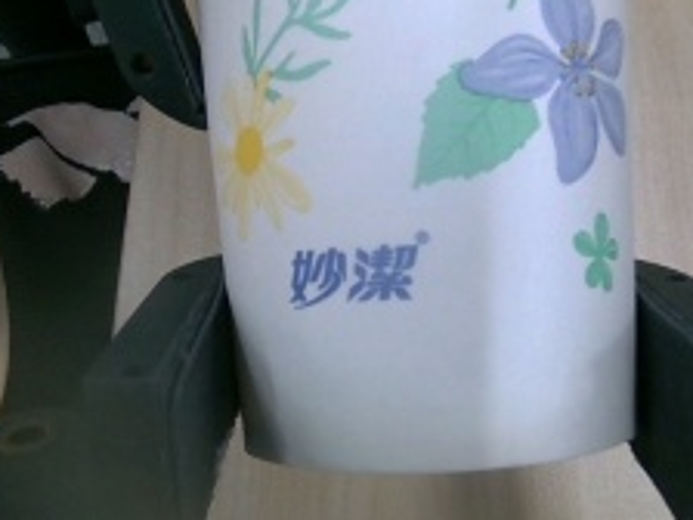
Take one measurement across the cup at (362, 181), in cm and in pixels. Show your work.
True span ~ 4.4 cm
Edges: (216, 184), (628, 176)
Apparent span = sqrt((628 - 216)**2 + (184 - 176)**2) = 412 px
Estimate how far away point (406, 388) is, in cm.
6.3
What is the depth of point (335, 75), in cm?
6.4
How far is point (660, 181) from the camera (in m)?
0.165
